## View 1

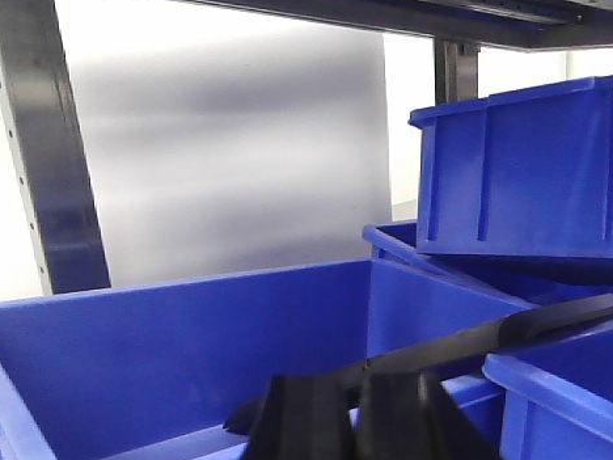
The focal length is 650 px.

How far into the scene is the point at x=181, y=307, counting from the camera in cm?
~65.0 centimetres
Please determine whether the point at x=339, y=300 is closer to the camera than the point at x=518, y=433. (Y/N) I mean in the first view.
N
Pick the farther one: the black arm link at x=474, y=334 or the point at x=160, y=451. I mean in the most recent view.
The point at x=160, y=451
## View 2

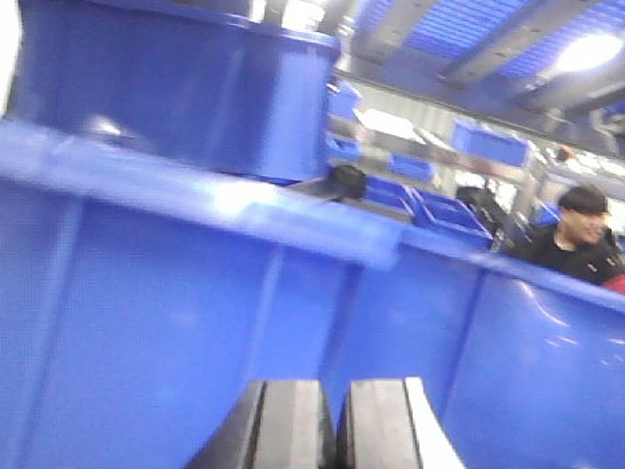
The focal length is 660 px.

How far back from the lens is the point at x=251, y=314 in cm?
~26.5 centimetres
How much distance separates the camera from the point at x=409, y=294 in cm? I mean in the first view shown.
~76.8 centimetres
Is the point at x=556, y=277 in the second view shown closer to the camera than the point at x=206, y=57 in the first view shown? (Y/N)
Y
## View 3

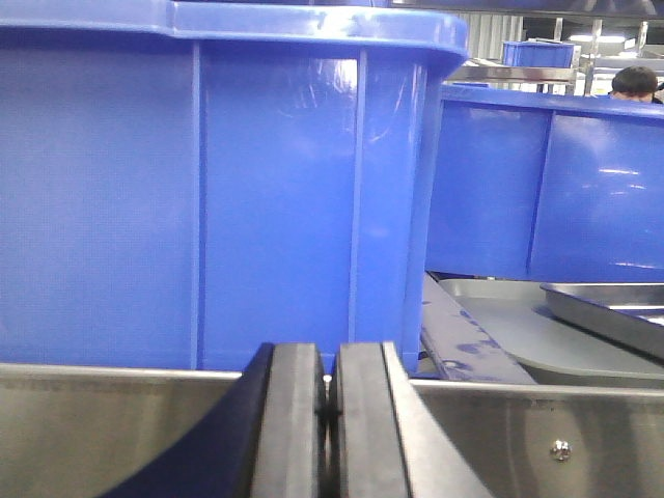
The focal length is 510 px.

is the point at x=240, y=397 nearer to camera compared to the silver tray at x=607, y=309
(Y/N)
Y
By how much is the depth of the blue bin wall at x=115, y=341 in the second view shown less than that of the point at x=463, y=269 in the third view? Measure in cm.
25.5 centimetres
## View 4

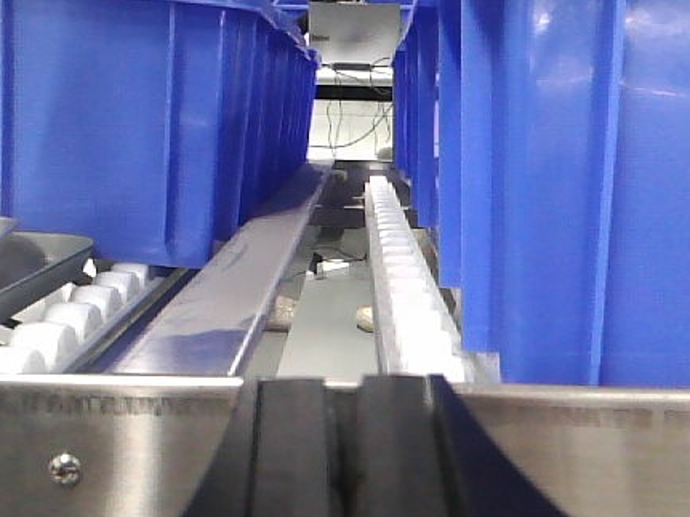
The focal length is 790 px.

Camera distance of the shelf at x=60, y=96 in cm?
~47.7 centimetres
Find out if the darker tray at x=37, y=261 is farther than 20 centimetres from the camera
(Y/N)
Y
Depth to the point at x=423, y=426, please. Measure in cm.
~9.9 centimetres
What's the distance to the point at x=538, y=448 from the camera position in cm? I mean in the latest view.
~22.9 centimetres
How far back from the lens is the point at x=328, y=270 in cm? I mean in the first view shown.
~79.1 centimetres
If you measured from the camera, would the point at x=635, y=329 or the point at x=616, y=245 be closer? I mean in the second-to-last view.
The point at x=635, y=329
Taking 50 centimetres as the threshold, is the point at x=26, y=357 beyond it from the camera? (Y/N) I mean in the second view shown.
N
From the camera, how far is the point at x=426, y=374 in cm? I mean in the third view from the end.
~53.7 centimetres
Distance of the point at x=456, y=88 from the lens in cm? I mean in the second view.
~105.7 centimetres
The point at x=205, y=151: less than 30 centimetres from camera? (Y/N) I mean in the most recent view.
N
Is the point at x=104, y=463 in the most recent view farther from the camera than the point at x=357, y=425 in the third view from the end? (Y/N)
Y
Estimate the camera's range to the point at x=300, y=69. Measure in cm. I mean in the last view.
~83.3 centimetres
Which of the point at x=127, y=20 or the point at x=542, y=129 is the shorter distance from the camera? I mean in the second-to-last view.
The point at x=127, y=20
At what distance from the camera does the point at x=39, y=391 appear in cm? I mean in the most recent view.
~22.4 centimetres
